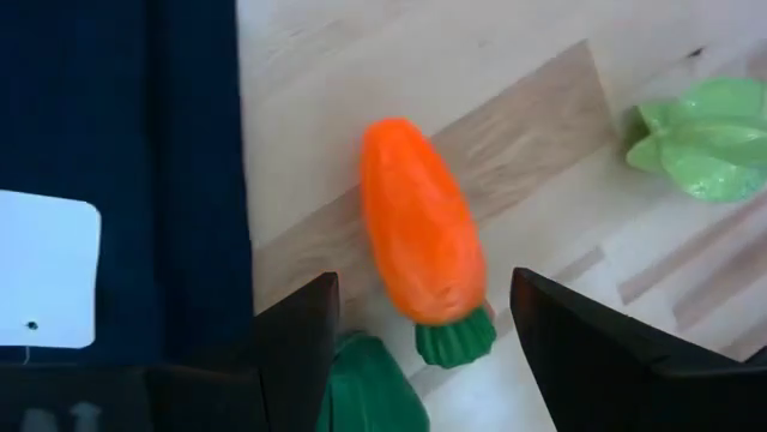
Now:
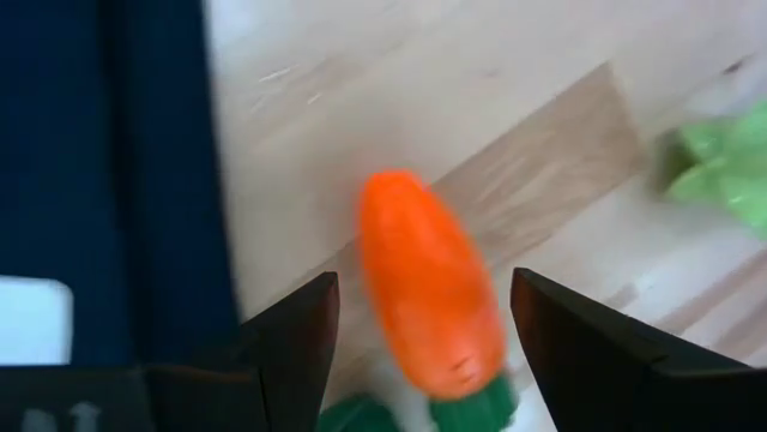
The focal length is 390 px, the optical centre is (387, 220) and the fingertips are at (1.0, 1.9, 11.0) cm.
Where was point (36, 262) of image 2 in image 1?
[76, 184]
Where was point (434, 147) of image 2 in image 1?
[430, 104]
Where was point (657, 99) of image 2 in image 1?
[626, 76]
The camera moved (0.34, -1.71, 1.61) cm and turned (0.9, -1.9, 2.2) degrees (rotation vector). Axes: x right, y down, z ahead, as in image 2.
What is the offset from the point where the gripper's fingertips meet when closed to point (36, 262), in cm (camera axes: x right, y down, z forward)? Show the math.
In image 1: (76, 184)
Lens distortion: small
With the camera's turn undone = (76, 184) rotated by (-0.9, 1.9, -2.2) degrees = (96, 202)
Disparity in x = 96 - 36 = 60 px
Pixels from centre = 96 - 387 = -291 px
Depth = (focal length · move right - pixels from centre · move ahead) / disparity = (390 · 0.34 - (-291) · 1.61) / 60 = (132.6 - (-468.51)) / 60 = 601.11 / 60 = 10.0 cm
Right of the camera = (x - centre x) · depth / focal length = (36 - 387) · 10.0 / 390 = -9.0 cm
Down from the camera = (y - centre y) · depth / focal length = (262 - 220) · 10.0 / 390 = 1.1 cm
Offset = (right, down, depth) - fingertips = (-9.0, 1.1, 10.0) - (1.0, 1.9, 11.0) = (-10.0, -0.8, -1.0) cm
Is that point where the fingertips would close? no
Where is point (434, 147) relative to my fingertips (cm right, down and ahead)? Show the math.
In image 1: (430, 104)
Lens distortion: small
With the camera's turn undone = (430, 104) rotated by (-0.9, 1.9, -2.2) degrees = (439, 108)
Disparity in y = 108 - 147 = -39 px
Pixels from centre = 108 - 220 = -112 px
Depth = (focal length · move down - pixels from centre · move ahead) / disparity = (390 · (-1.71) - (-112) · 1.61) / (-39) = (-666.9 - (-180.32)) / (-39) = -486.58 / (-39) = 12.5 cm
Right of the camera = (x - centre x) · depth / focal length = (434 - 387) · 12.5 / 390 = 1.5 cm
Down from the camera = (y - centre y) · depth / focal length = (147 - 220) · 12.5 / 390 = -2.3 cm
Offset = (right, down, depth) - fingertips = (1.5, -2.3, 12.5) - (1.0, 1.9, 11.0) = (0.5, -4.2, 1.5) cm
Is that point where the fingertips would close? no
